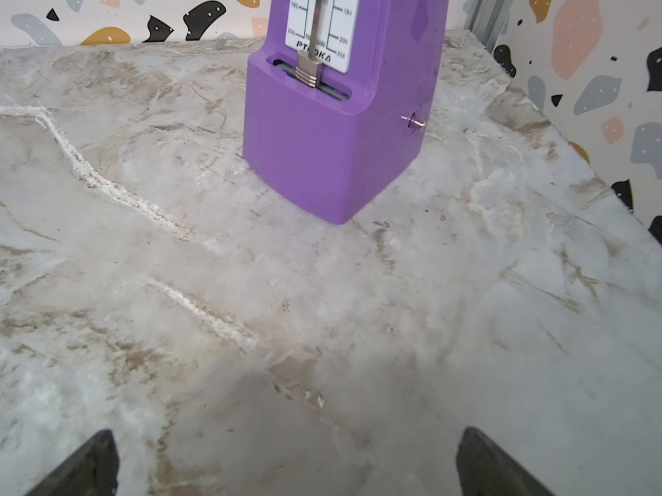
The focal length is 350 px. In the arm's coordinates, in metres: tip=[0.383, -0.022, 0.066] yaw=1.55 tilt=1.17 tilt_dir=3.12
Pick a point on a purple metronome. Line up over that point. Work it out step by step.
Purple metronome: pixel (336, 131)
Spot straight below the gripper: (291, 481)
Error right in the picture ≈ 0.022 m
Error up in the picture ≈ 0.132 m
Picture right, in the arm's axes = (cos(yaw), sin(yaw)) = (cos(1.55), sin(1.55)) = (0.021, 1.000)
Picture up, in the arm's axes = (-sin(yaw), cos(yaw)) = (-1.000, 0.021)
Move = error right * picture right + error up * picture up = 0.022 * (0.021, 1.000) + 0.132 * (-1.000, 0.021) = (-0.132, 0.025) m
New position = tip + move = (0.383, -0.022) + (-0.132, 0.025) = (0.251, 0.003) m
Length of the move = sqrt((-0.132)^2 + 0.025^2) = 0.134 m
Lined up to begin with (within 0.02 m)? 0.134 >= 0.02, so no
